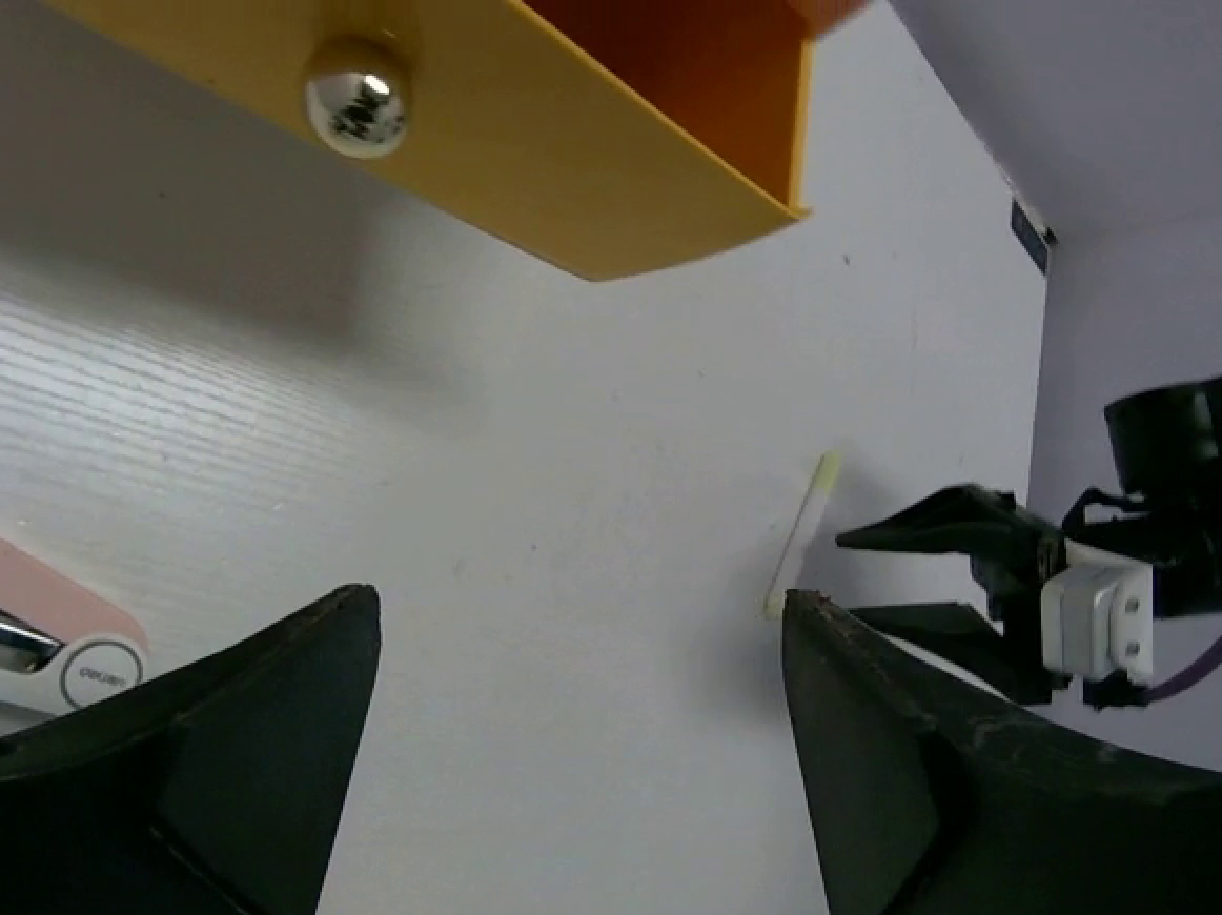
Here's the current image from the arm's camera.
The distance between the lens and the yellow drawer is eighteen centimetres.
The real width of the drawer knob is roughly two centimetres.
